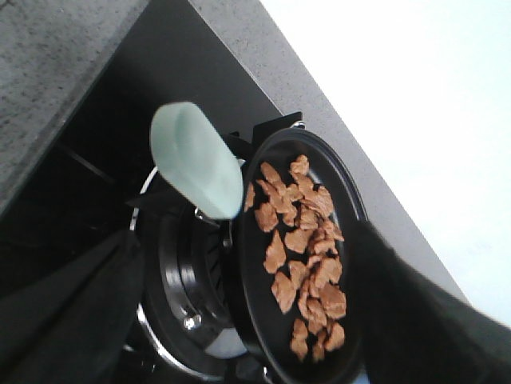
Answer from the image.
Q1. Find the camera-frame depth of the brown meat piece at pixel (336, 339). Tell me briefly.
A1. Roughly 26.9 cm.

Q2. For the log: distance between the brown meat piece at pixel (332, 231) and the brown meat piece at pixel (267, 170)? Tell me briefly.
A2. roughly 6.9 cm

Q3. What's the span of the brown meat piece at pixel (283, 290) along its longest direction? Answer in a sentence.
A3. It's about 2.3 cm long.

